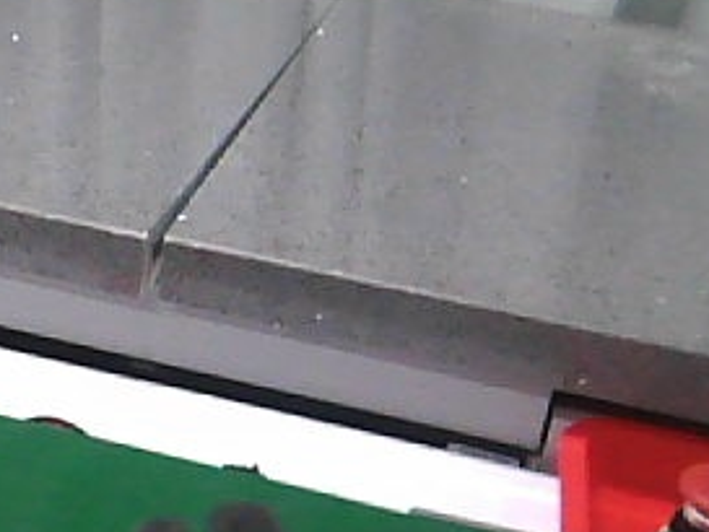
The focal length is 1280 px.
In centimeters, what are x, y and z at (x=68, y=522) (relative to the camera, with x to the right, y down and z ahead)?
(-11.3, 10.2, 49.9)

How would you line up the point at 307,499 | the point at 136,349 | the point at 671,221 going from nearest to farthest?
the point at 307,499 → the point at 136,349 → the point at 671,221

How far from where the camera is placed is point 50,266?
27.29 inches

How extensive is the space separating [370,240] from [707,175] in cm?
28.0

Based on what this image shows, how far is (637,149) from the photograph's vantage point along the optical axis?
0.905 metres

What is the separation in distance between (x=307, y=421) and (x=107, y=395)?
0.113m

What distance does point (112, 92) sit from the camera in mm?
854

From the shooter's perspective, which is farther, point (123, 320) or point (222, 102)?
point (222, 102)

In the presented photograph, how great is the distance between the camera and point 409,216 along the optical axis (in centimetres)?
74.7

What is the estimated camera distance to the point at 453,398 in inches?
27.76

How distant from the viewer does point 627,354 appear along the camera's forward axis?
662 millimetres

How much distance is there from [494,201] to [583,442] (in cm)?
17.0

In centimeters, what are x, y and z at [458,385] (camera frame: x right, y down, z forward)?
(5.5, 6.4, 70.0)

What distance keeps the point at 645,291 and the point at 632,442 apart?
80 millimetres

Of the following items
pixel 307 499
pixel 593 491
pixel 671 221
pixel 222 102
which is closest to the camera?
pixel 307 499

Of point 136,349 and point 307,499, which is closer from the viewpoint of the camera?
point 307,499

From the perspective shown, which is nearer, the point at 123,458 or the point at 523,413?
the point at 123,458

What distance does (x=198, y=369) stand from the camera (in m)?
0.723

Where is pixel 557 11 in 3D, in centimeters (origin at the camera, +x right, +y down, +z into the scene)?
(18.2, -23.2, 120.3)

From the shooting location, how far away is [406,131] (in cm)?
87.0

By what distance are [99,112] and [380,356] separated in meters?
0.264

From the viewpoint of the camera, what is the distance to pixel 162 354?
72.2 centimetres

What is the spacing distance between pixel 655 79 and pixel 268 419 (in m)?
0.499
